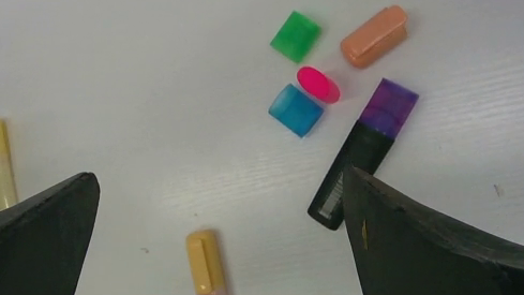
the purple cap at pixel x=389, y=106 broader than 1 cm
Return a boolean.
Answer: true
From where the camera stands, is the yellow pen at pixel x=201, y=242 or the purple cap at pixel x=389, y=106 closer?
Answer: the purple cap
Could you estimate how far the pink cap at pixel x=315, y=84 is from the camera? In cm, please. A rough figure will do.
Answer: about 28 cm
